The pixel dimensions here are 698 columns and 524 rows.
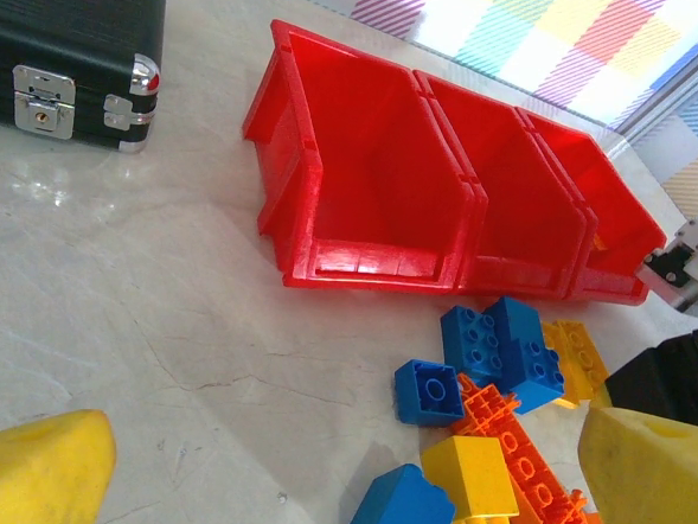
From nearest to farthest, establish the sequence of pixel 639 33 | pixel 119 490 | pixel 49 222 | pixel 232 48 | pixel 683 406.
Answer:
1. pixel 119 490
2. pixel 49 222
3. pixel 683 406
4. pixel 232 48
5. pixel 639 33

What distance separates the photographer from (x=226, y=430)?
0.729 feet

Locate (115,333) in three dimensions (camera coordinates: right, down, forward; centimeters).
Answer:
(-11.3, 3.5, 22.3)

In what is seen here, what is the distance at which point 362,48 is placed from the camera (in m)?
0.55

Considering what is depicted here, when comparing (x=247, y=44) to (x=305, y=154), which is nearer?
(x=305, y=154)

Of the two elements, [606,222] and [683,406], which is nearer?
[683,406]

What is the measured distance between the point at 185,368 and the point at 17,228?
0.11m

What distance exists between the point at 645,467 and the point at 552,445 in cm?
27.6

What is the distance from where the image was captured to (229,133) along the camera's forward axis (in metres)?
0.35

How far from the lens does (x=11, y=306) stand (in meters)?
0.21

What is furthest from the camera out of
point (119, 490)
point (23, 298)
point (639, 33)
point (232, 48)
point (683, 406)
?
point (639, 33)

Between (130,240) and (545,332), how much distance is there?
0.30m

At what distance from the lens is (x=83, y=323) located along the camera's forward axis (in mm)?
219

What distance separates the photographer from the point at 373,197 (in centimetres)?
38.0

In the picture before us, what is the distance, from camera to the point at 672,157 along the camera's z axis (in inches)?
32.64

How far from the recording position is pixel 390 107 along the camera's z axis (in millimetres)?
376

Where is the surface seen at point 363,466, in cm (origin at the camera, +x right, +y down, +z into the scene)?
(0.7, 10.8, 24.5)

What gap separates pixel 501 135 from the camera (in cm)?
43.4

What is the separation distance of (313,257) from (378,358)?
0.08m

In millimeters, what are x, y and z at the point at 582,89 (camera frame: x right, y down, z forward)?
(399, -295, 794)

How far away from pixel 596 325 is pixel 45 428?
0.45 meters

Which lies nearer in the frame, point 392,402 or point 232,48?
point 392,402

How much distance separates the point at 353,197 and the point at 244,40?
0.20m
